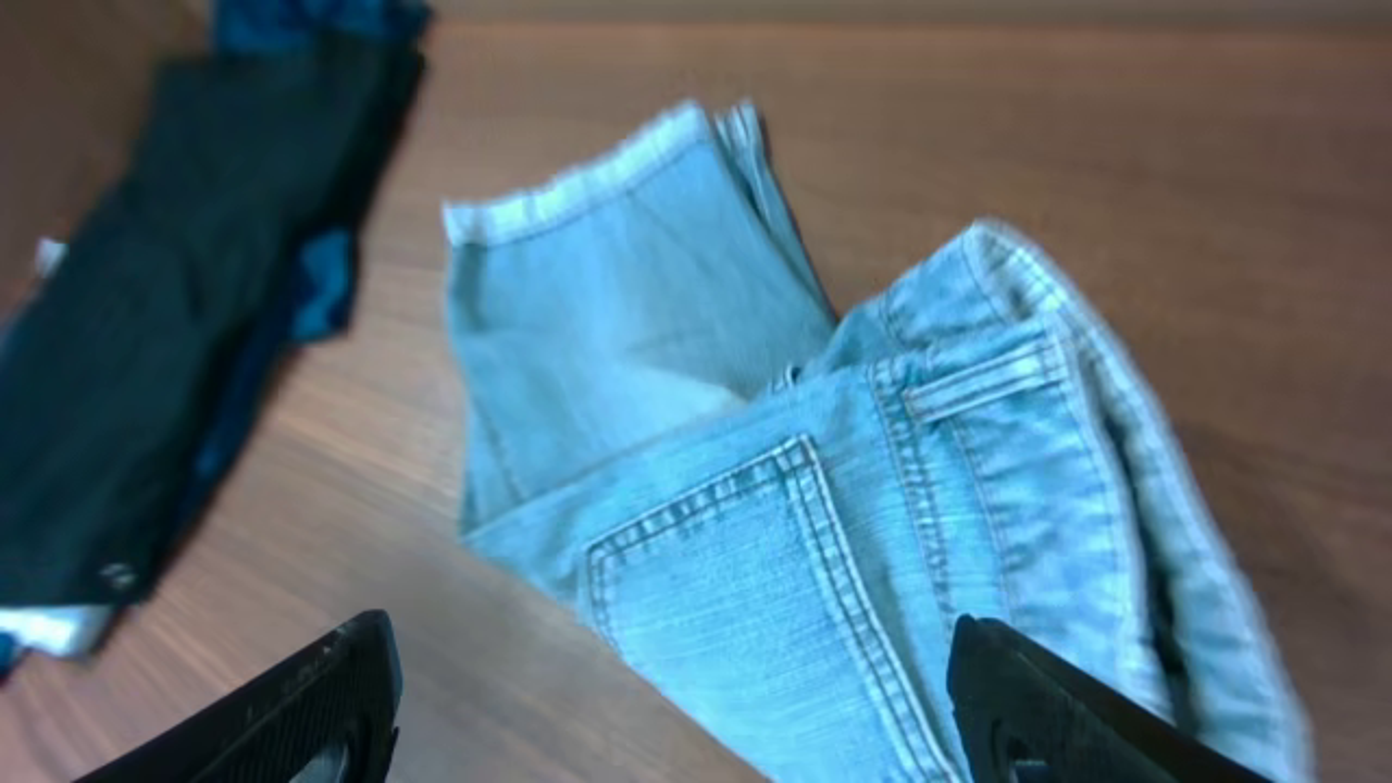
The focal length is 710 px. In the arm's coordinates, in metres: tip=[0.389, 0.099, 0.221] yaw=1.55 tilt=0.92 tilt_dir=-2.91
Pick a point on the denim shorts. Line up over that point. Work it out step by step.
Denim shorts: pixel (779, 481)
Where the gripper would land: (844, 700)
Offset right in the image ≈ -0.015 m
Offset up in the image ≈ 0.075 m
Image right, in the arm's axes = (cos(yaw), sin(yaw)) = (cos(1.55), sin(1.55)) = (0.021, 1.000)
Image up, in the arm's axes = (-sin(yaw), cos(yaw)) = (-1.000, 0.021)
Move = offset right · image right + offset up · image up = -0.015 · (0.021, 1.000) + 0.075 · (-1.000, 0.021) = (-0.075, -0.013) m
Goal = tip + move = (0.389, 0.099) + (-0.075, -0.013) = (0.314, 0.086) m
Length of the move = √((-0.075)² + (-0.013)²) = 0.076 m
Lined up before the move (within 0.02 m)? 0.076 ≥ 0.02, so no
